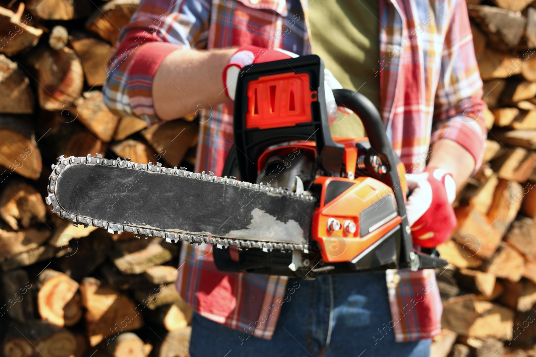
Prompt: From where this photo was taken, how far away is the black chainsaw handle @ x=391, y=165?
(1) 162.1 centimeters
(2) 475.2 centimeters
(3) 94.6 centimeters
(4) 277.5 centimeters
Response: (3)

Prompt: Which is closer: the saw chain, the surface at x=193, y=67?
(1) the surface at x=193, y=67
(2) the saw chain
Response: (2)

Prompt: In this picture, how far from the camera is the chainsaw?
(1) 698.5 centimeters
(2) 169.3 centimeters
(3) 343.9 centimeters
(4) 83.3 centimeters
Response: (4)

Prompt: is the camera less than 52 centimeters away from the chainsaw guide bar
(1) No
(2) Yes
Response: (1)

